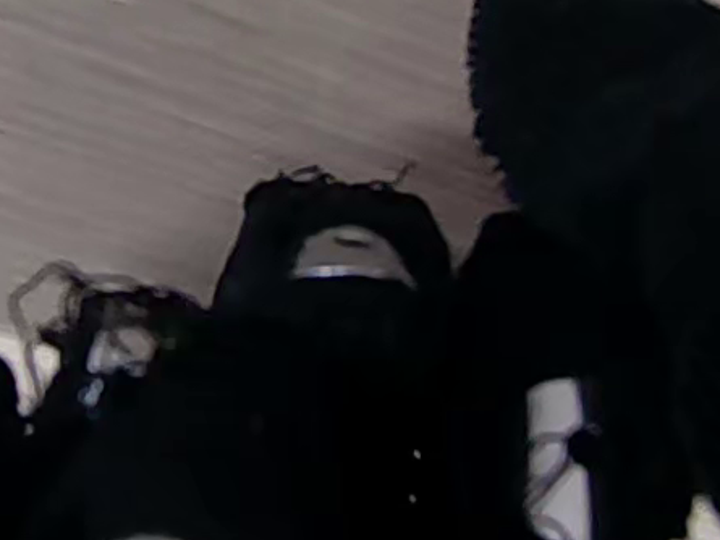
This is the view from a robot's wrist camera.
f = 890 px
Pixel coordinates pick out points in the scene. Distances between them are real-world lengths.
What is the Euclidean distance between the point at <91, 147> and the point at <67, 215>? Roughly is fine. -> 12 millimeters
Where along the depth axis is the point at <67, 215>, counting from the camera? Roughly is fine. -> 114 millimeters
Distance of the point at <114, 272> relative to the point at <227, 122>? Roughly is fine. -> 31 millimeters
Estimate the camera's range to the point at <227, 122>. Roughly is fine. -> 105 millimeters
Estimate the distance between the camera and the point at <91, 147>. Roughly is fine. -> 107 millimeters
how far away is the point at <363, 4> from the camera in this shot
Roughly is fine. -> 96 millimeters
please estimate depth for the point at <211, 23>
Roughly is fine. -> 96 millimeters
Give me the range from the camera to the point at <445, 165>. Roughly is fine. -> 112 millimeters
